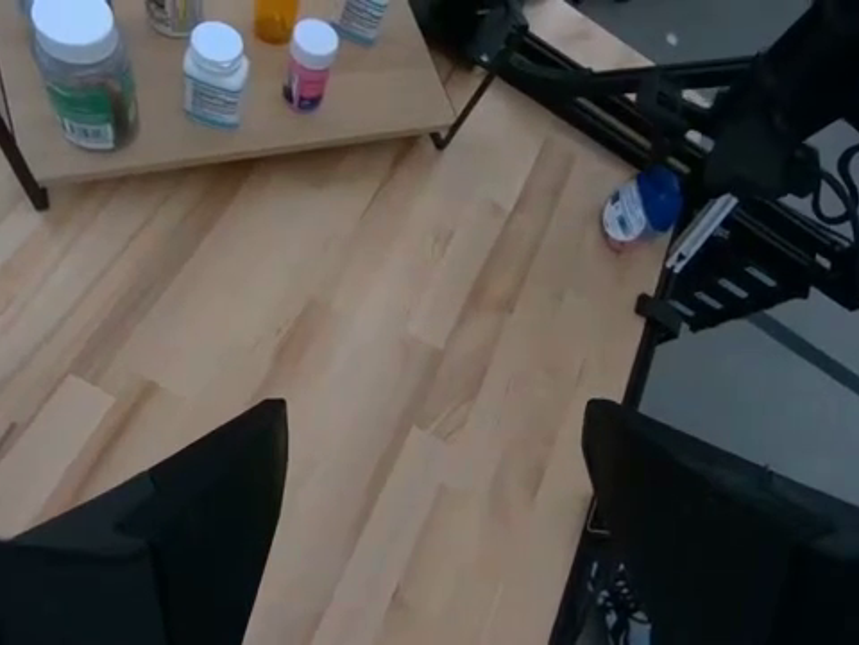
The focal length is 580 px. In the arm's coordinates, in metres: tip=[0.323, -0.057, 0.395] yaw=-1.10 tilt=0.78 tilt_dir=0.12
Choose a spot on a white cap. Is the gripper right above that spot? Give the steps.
White cap: pixel (86, 47)
Spot straight below the gripper: (244, 525)
Error right in the image ≈ -0.144 m
Error up in the image ≈ 0.292 m
Image right, in the arm's axes = (cos(yaw), sin(yaw)) = (cos(-1.10), sin(-1.10)) = (0.454, -0.891)
Image up, in the arm's axes = (-sin(yaw), cos(yaw)) = (0.891, 0.454)
Move = error right * image right + error up * image up = -0.144 * (0.454, -0.891) + 0.292 * (0.891, 0.454) = (0.195, 0.261) m
Goal = tip + move = (0.323, -0.057) + (0.195, 0.261) = (0.518, 0.204) m
Distance to move = sqrt(0.195^2 + 0.261^2) = 0.326 m
Lined up (within 0.02 m)? 0.326 >= 0.02, so no
